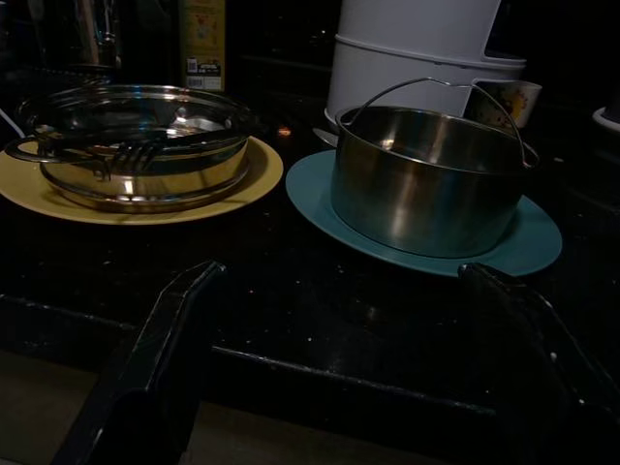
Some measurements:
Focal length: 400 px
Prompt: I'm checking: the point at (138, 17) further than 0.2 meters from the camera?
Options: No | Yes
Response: Yes

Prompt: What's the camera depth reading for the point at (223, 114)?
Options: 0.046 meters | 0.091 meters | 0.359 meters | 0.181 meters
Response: 0.359 meters

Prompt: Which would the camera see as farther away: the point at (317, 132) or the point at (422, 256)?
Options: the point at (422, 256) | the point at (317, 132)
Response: the point at (317, 132)

